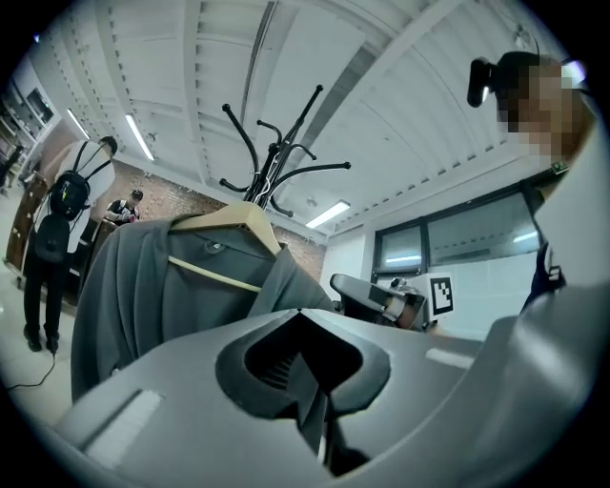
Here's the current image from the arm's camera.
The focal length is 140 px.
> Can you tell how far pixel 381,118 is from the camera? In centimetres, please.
112.3
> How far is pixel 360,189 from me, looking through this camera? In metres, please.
2.223
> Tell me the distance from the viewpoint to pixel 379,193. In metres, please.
2.165
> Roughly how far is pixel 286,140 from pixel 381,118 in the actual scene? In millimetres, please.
1533
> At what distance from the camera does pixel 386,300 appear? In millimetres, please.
165
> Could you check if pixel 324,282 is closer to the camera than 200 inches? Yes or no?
yes
